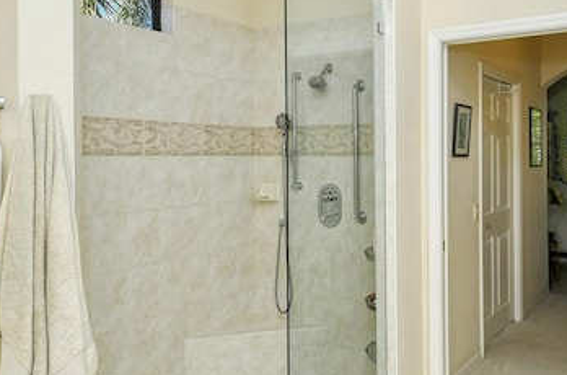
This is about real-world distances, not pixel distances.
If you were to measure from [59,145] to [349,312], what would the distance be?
1500 millimetres

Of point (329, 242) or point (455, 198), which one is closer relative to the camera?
point (329, 242)

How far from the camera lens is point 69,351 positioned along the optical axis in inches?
75.0

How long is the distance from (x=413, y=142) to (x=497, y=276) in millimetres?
1986

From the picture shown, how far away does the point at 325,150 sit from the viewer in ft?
8.34

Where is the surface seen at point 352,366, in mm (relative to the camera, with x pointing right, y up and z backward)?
(347, -878, -2751)

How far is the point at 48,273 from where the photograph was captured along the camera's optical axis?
193 centimetres

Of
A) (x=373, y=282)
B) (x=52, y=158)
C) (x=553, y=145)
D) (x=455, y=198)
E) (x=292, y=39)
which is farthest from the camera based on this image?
(x=553, y=145)

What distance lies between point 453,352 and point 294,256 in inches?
68.6

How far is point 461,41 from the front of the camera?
117 inches

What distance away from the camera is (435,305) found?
3.09 metres

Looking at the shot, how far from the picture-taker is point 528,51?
16.2 feet

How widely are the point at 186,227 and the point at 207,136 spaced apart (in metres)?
0.59

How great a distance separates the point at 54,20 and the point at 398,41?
1584 mm

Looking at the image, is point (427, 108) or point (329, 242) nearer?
point (329, 242)

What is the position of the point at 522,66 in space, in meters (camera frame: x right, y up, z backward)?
(2.15, 1.09, -4.78)

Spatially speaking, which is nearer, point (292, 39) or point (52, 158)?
point (52, 158)

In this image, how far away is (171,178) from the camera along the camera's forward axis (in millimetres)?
3443

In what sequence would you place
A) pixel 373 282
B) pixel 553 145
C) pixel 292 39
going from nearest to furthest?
1. pixel 292 39
2. pixel 373 282
3. pixel 553 145

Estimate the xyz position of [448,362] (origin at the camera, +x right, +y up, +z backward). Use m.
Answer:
(1.02, -1.08, -3.36)

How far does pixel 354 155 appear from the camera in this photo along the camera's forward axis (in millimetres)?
2703

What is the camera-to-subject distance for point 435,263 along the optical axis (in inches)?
121

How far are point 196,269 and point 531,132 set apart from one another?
340cm
